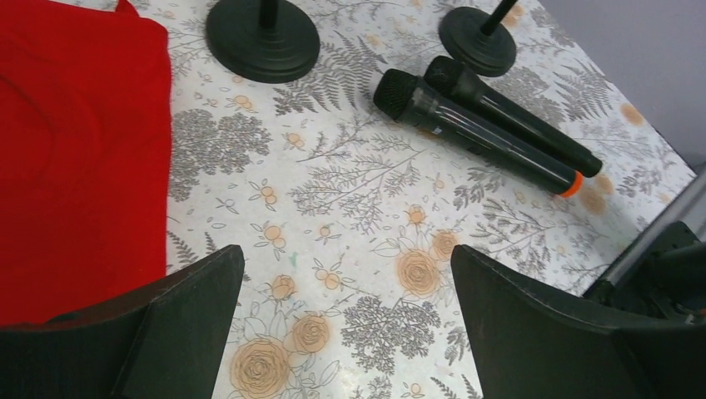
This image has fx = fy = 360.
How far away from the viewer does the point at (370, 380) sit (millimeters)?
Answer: around 260mm
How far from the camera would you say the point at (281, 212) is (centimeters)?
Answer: around 29.4cm
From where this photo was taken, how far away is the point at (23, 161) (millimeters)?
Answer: around 230mm
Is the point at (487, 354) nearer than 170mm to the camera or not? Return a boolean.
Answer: true
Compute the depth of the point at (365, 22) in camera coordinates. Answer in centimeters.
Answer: around 42.9cm
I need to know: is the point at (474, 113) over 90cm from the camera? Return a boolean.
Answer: false
